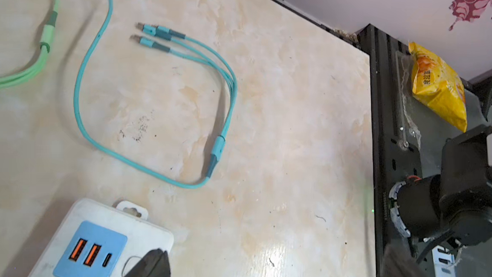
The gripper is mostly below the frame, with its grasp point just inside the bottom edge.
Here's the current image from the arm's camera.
In 3D, how far are the fingertips from the power strip @ (102, 240)? Answer in a sentence.
The separation between the fingertips and the power strip @ (102, 240) measures 17.2 cm.
